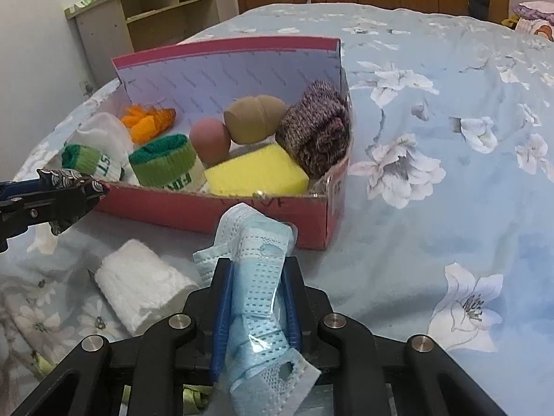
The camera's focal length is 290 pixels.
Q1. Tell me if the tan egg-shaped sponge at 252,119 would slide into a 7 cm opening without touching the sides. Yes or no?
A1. Yes.

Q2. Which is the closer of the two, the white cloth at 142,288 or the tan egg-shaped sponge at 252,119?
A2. The white cloth.

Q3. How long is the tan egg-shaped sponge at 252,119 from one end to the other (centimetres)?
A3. 5.4 cm.

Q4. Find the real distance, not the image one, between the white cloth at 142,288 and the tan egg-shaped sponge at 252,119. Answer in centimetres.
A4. 15.2 cm.

